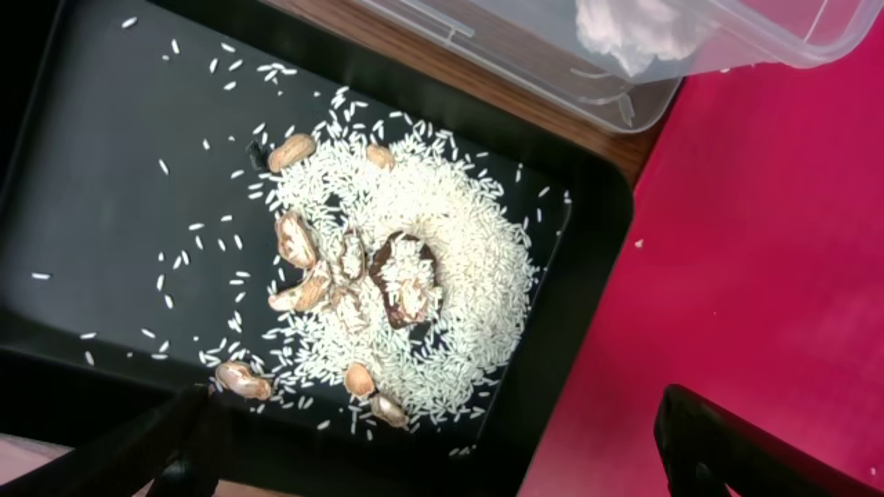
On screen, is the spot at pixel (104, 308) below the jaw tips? no
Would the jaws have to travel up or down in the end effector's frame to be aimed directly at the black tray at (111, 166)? up
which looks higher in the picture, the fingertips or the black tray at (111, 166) the black tray at (111, 166)
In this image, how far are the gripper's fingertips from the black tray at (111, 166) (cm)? 18.6
